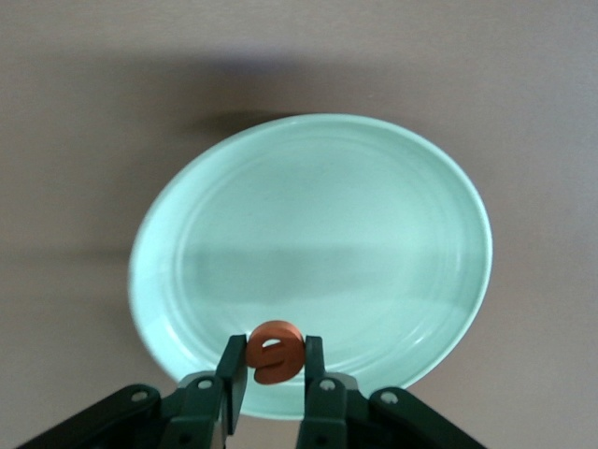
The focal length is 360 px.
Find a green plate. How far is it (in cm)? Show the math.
Location: (334, 224)
Edge pixels: (137, 237), (491, 265)
Apparent span = √((491 − 137)² + (265 − 237)²) = 355 px
Physical span ≈ 18.8 cm
Depth = focal length × physical span / apparent span = 360 × 18.8 / 355 = 19.1 cm
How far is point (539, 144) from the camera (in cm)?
20.2
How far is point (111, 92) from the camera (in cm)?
16.7
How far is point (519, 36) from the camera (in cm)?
17.6
